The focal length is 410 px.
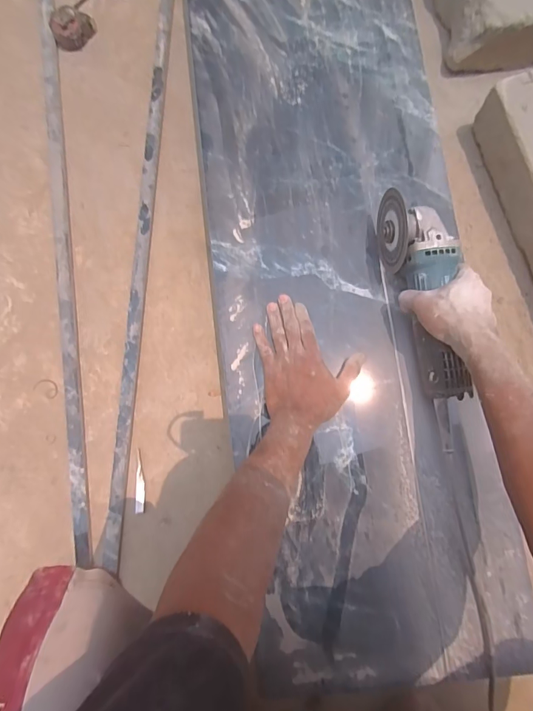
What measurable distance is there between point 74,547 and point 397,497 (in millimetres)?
502

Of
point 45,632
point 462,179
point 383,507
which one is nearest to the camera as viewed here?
point 45,632

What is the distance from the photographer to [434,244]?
1.674 feet

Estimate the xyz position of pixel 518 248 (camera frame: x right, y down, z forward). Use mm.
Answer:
(414, -176, 682)

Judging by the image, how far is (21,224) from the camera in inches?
29.16

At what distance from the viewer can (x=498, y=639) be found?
0.52 m

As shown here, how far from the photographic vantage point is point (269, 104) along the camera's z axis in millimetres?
628

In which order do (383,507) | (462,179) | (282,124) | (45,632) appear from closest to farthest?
(45,632)
(383,507)
(282,124)
(462,179)

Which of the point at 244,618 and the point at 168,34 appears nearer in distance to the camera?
the point at 244,618

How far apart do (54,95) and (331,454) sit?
2.696 feet

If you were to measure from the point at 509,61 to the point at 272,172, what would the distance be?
0.48 meters

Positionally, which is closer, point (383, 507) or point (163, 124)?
point (383, 507)

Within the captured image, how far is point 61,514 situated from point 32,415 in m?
0.17

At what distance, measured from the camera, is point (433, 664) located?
1.708ft

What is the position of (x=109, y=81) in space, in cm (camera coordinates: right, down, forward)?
(-29.7, -51.9, 77.0)

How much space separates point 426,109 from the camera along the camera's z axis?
620mm

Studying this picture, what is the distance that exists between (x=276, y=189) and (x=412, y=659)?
0.65m

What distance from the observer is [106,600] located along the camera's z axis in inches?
12.19

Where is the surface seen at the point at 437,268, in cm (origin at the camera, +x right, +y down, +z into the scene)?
(21.1, -10.7, 51.0)

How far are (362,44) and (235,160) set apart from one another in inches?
10.84

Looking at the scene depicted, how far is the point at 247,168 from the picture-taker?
2.019ft

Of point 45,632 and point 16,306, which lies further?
point 16,306

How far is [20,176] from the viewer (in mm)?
759
